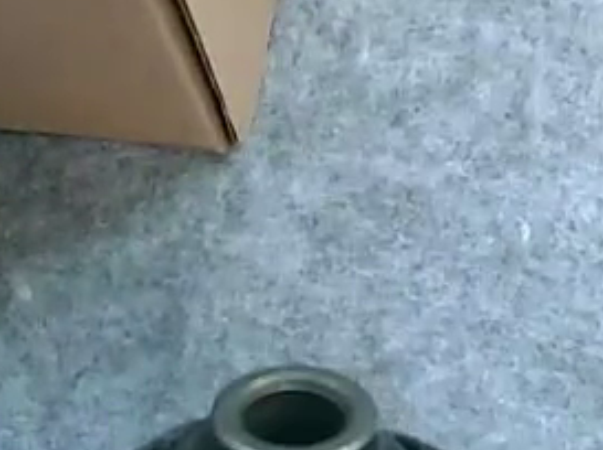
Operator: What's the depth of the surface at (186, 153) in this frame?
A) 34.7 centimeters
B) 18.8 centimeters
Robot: B
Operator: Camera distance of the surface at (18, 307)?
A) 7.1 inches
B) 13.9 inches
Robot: A
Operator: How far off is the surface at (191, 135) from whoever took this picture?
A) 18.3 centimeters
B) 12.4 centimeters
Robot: A
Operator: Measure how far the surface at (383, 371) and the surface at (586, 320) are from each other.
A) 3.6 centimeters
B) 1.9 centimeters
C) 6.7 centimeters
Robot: A
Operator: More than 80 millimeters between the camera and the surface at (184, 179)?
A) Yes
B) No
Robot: A
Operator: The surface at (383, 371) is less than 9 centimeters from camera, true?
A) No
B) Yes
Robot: A
